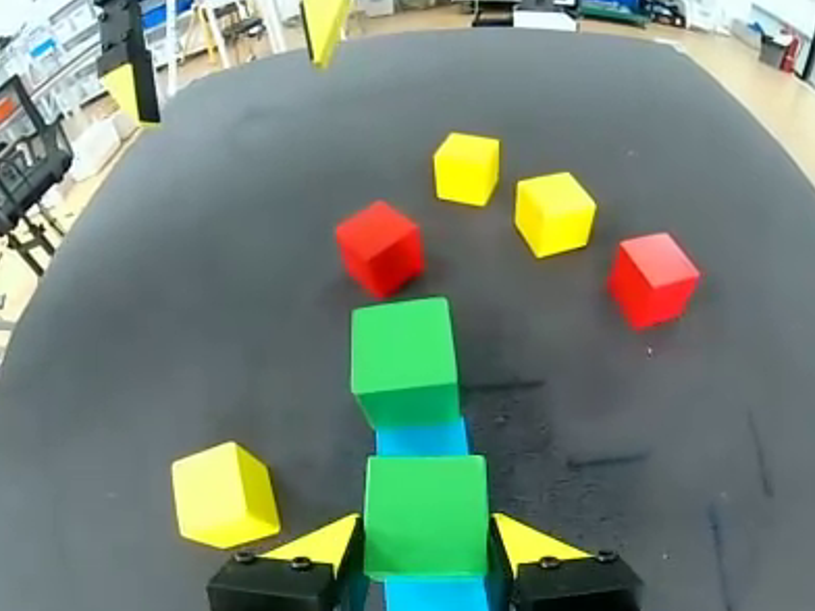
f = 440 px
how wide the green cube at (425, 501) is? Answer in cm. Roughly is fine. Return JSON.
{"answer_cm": 3}
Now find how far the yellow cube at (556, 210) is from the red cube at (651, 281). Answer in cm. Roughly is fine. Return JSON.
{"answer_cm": 6}
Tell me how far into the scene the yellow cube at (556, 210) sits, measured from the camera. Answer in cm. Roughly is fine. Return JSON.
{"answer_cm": 20}
